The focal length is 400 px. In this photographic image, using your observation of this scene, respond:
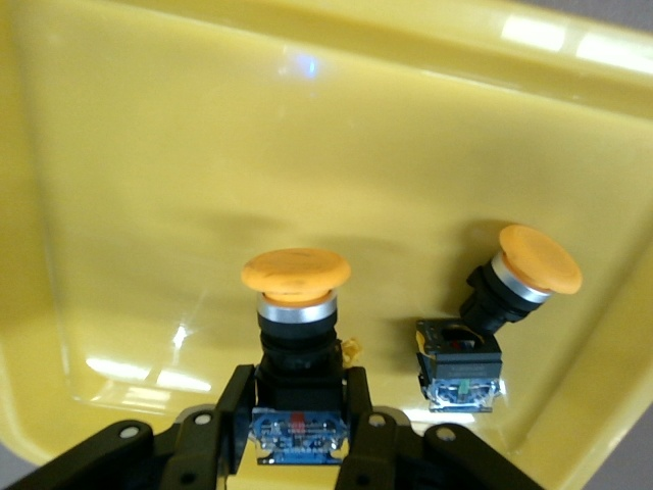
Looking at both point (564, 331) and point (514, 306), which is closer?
point (514, 306)

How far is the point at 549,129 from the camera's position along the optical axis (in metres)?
0.162

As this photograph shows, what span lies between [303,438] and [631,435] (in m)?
0.231

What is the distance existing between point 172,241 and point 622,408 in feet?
0.792

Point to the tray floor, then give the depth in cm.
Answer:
(205, 184), 17.3 cm

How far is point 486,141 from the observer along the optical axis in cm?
16.4

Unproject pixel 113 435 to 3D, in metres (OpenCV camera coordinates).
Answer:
(-0.059, 0.051, 0.106)

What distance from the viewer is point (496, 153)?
0.548 ft

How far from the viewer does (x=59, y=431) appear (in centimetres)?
22.3

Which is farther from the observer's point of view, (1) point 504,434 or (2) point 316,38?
(1) point 504,434

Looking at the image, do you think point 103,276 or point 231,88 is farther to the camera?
point 103,276

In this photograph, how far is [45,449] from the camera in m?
0.216

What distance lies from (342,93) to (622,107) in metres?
0.111

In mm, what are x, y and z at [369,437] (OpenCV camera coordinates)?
(11, 53, 108)

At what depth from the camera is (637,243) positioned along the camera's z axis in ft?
0.613

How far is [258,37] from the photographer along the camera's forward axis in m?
0.146

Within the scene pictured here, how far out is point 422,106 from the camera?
158mm

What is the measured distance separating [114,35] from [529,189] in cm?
18.0
